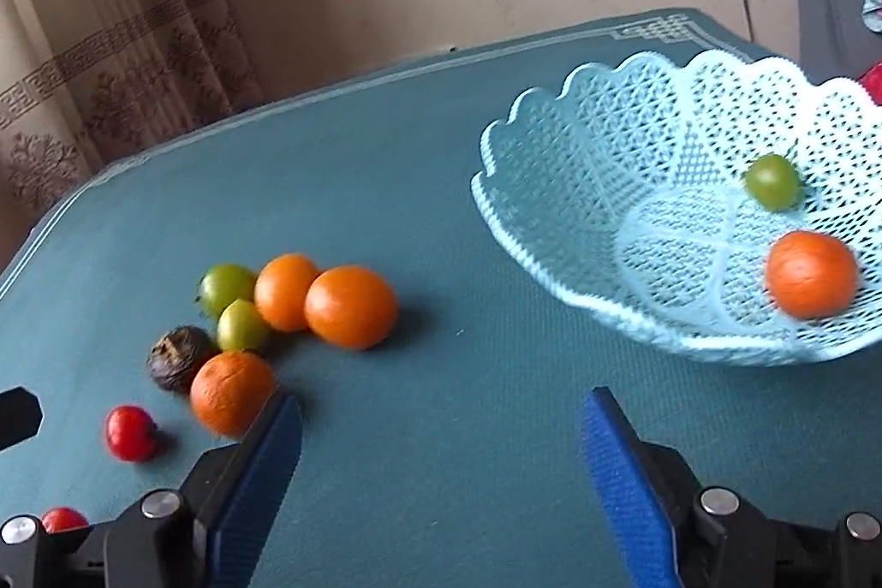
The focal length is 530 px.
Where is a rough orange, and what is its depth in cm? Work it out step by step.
Location: (352, 305)
Edges: (311, 286), (392, 327)
Span in pixels = √((392 - 311)² + (327 - 286)²) = 91 px
True span ≈ 4.2 cm
Depth = focal length × true span / span in pixels = 530 × 4.2 / 91 = 24.5 cm
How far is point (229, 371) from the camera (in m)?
0.211
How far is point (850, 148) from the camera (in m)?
0.206
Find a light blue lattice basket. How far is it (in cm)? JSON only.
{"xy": [614, 193], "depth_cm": 26.2}
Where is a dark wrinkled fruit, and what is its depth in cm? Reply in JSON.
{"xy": [176, 359], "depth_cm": 24.2}
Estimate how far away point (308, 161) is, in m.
0.421
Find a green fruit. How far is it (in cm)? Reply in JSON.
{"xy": [771, 177], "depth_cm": 21.5}
